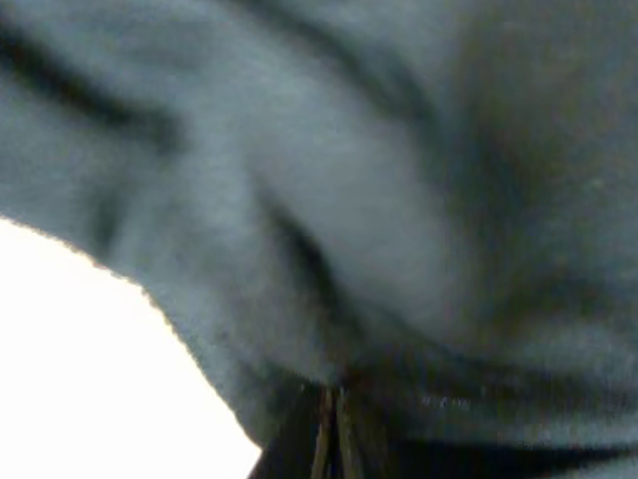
**Less than 20 cm from the camera: is that where the spot at pixel x=354, y=461 is? Answer yes or no.**
yes

**From the camera's point of view, is the spot at pixel x=193, y=196 more than 24 cm away? Answer yes or no.**
no

**What's the distance from my viewpoint to the spot at pixel x=223, y=131 in cm? Answer in a sentence.**
The spot at pixel x=223, y=131 sits about 12.1 cm away.

